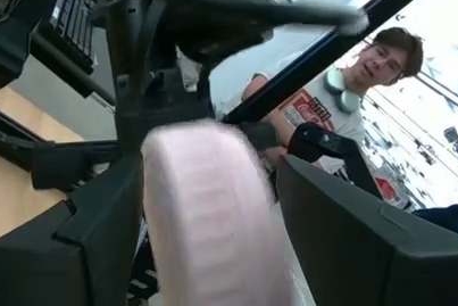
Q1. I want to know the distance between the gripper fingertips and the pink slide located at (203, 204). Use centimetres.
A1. 2.3 centimetres.

